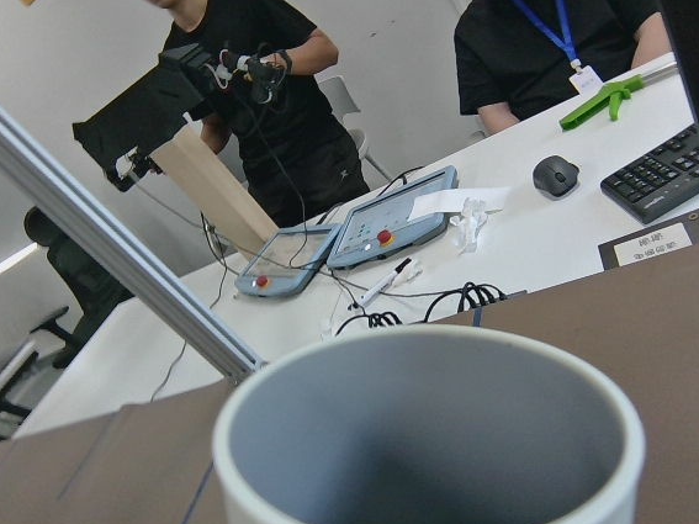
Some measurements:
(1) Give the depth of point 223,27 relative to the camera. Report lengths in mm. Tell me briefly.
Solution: Point 223,27 lies at roughly 1701 millimetres from the camera.
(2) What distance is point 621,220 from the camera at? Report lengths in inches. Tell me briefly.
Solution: The z-distance from the camera to point 621,220 is 32.8 inches.
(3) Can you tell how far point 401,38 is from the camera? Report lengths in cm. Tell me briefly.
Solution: The distance between the lens and point 401,38 is 242.8 centimetres.
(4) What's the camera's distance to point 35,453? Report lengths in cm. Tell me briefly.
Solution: The distance from the camera to point 35,453 is 125.0 centimetres.
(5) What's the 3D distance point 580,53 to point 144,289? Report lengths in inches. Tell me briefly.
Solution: The actual distance between point 580,53 and point 144,289 is close to 45.7 inches.
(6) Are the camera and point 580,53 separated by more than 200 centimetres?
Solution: no
